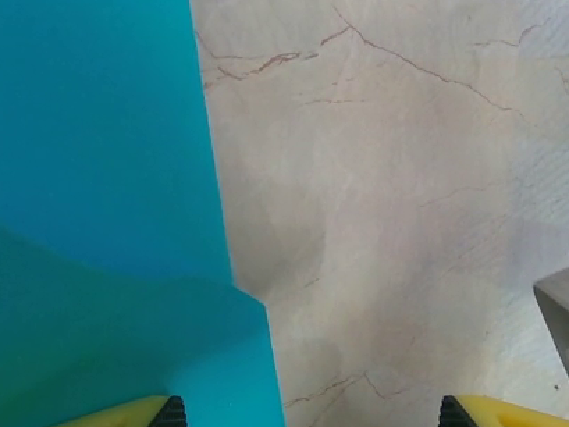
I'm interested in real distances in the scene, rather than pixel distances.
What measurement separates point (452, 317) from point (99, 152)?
13.5 centimetres

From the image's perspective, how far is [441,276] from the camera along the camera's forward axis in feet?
0.543

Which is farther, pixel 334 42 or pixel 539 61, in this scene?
pixel 539 61

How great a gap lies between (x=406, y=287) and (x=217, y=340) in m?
0.070

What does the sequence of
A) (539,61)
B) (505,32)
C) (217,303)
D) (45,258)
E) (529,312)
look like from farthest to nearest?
(529,312)
(539,61)
(505,32)
(217,303)
(45,258)

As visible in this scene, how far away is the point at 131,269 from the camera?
3.31 inches

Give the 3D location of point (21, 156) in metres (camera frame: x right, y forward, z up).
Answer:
(-0.033, 0.070, 0.007)

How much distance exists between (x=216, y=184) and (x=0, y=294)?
0.121ft

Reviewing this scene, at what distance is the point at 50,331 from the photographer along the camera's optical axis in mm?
77

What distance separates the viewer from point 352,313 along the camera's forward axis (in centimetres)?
13.5

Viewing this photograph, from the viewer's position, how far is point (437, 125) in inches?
5.84

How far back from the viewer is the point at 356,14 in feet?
0.380

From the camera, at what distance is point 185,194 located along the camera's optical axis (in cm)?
8.9

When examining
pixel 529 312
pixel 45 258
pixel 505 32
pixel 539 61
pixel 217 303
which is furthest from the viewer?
pixel 529 312

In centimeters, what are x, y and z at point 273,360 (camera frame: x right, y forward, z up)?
(-0.2, 11.0, -3.0)

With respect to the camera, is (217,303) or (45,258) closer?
(45,258)

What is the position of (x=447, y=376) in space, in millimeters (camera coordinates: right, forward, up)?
(55, 182, -55)

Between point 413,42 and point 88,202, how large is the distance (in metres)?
0.091

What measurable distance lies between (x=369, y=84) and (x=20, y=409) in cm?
9.2

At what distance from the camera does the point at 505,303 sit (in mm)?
210

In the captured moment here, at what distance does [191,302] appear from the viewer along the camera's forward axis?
9.3 centimetres

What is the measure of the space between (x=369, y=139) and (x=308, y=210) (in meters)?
0.025

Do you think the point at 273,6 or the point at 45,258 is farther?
the point at 273,6
